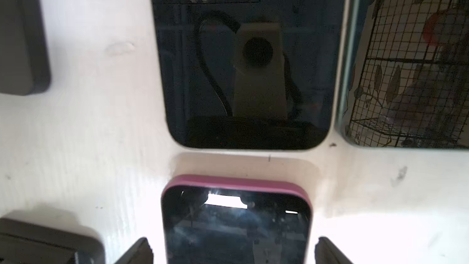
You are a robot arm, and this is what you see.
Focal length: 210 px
The side offset from the fingertips to the purple-edged phone at (237, 223) works out to 0.3 centimeters to the right.
The camera's distance to the purple-edged phone at (237, 223) comes out to 10.1 centimeters.
